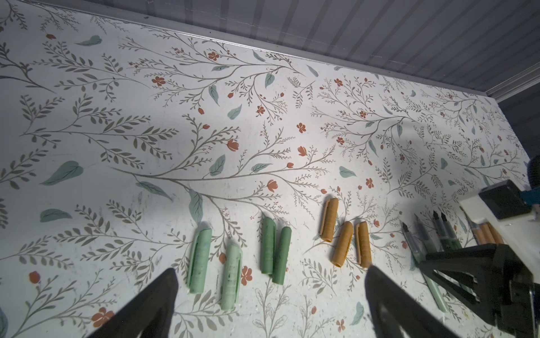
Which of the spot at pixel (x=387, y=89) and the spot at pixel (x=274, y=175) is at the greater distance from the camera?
the spot at pixel (x=387, y=89)
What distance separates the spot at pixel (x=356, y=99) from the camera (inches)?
approx. 14.7 inches
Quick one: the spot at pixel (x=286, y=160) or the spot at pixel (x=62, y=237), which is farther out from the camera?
the spot at pixel (x=286, y=160)
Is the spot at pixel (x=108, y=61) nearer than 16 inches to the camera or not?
yep
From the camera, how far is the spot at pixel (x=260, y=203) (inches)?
approx. 9.5 inches
